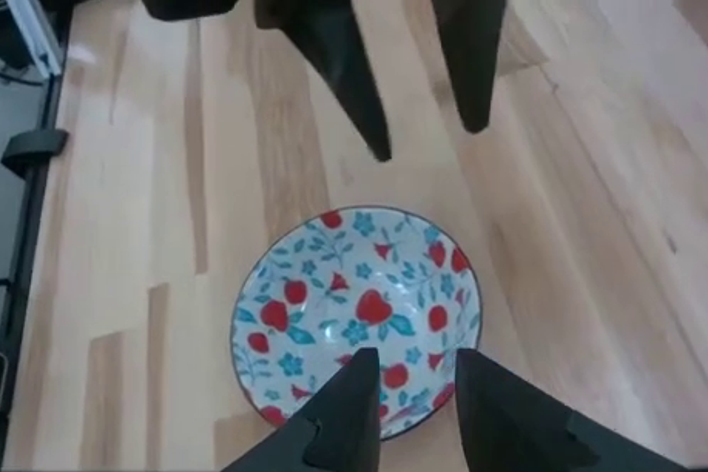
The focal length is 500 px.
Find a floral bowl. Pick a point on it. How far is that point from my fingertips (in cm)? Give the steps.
Where the fingertips would meet: pixel (416, 364), depth ≈ 10.9 cm
Floral bowl: pixel (361, 283), depth ≈ 28.5 cm
Ahead = object depth − fingertip depth = 28.5 − 10.9 = 17.6 cm
Right of the fingertips ≈ -1.4 cm
Down from the fingertips ≈ -1.6 cm
Total distance = √(ahead² + right² + down²) = √(17.6² + (-1.4)² + (-1.6)²) = 17.7 cm
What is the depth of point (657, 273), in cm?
26.5
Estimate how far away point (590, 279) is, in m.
0.272
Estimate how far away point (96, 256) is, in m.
0.363
